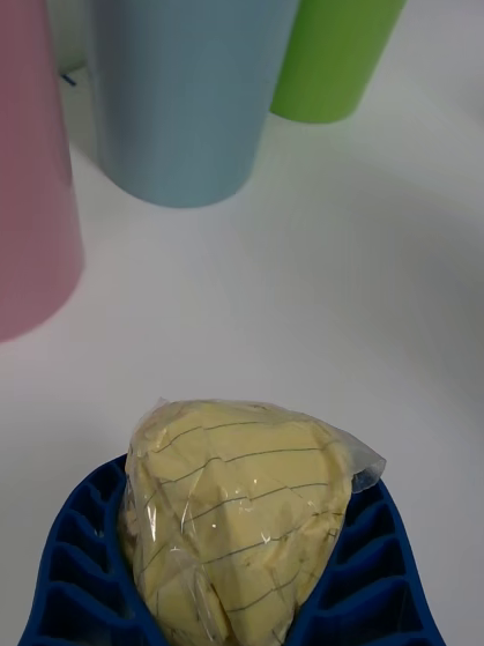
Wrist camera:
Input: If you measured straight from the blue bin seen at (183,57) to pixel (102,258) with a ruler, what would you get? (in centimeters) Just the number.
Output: 16.2
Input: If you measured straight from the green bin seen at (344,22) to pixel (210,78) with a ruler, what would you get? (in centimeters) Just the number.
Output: 18.7
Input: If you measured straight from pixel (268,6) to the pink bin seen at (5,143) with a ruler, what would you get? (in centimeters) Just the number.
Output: 18.0
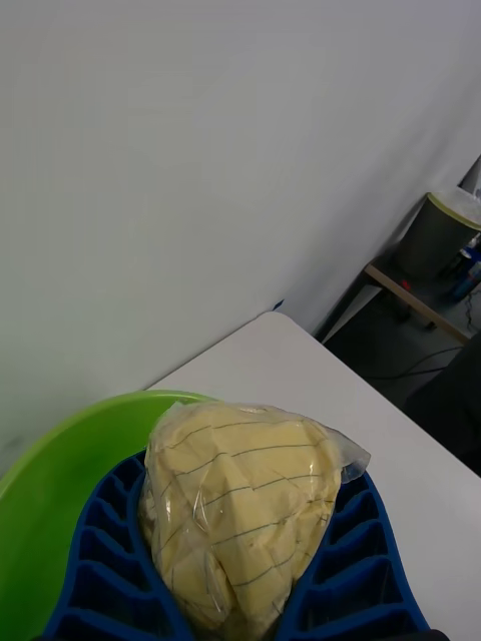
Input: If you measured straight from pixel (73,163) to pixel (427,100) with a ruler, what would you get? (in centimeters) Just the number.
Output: 58.6
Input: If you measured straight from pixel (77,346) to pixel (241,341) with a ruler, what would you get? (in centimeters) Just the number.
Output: 31.3
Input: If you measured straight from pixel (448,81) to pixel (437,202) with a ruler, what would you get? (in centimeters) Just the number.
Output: 63.4
